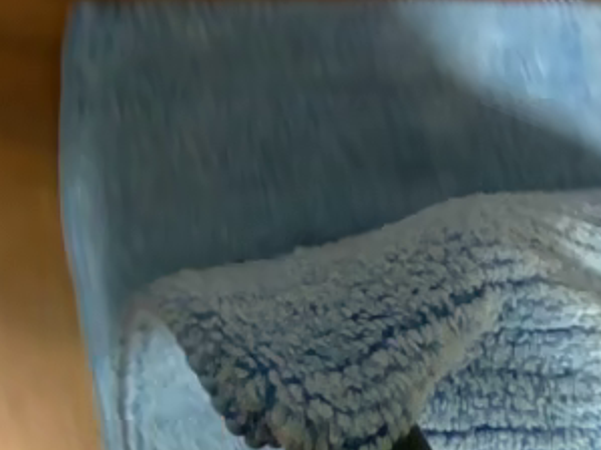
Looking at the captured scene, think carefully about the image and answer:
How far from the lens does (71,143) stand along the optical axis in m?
0.142

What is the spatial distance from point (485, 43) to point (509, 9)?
0.013m

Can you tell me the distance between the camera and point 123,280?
0.149 meters

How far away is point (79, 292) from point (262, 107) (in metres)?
0.059

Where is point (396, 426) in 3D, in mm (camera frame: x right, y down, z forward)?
(12, 25, 79)

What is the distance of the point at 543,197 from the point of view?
0.642 ft

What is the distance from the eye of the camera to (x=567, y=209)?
195mm

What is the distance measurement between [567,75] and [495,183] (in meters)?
0.044

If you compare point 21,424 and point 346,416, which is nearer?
point 346,416

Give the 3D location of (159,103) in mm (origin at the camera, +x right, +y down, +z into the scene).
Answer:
(-31, -27, 147)

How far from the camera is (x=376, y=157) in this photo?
0.171 meters

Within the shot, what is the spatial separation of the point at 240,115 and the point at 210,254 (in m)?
0.033

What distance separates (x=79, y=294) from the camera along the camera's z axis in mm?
149

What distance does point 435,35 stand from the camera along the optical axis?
0.575ft

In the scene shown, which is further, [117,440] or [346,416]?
[117,440]

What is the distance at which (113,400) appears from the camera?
153 mm

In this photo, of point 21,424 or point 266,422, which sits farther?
point 21,424

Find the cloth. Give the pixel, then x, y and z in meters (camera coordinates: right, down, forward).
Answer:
(513, 143), at (0.064, -0.025, 0.192)
